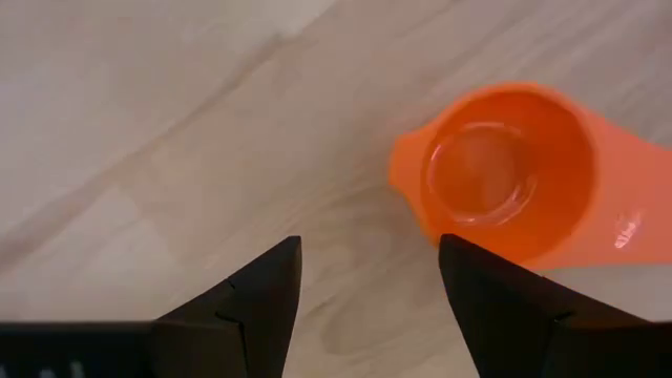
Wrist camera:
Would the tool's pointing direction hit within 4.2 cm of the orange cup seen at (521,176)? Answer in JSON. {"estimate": false}
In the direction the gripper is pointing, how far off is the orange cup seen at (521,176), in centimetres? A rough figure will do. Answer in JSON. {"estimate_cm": 3}
